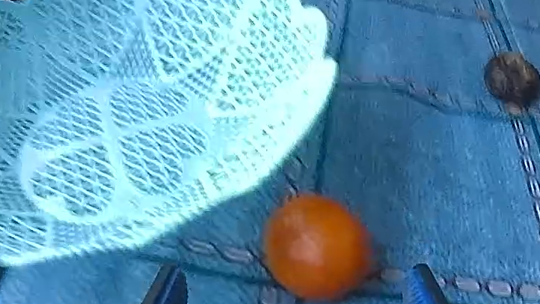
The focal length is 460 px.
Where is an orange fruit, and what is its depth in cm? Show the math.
Location: (315, 245)
Edge pixels: (282, 202), (349, 293)
Apparent size = sqrt((349 - 282)^2 + (293 - 202)^2) = 113 px
Physical size: about 4.0 cm
Depth = focal length * physical size / apparent size = 460 * 4.0 / 113 = 16.3 cm
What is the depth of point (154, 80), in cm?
25.5
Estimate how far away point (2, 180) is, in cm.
19.0
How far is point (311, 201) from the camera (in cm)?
16.5
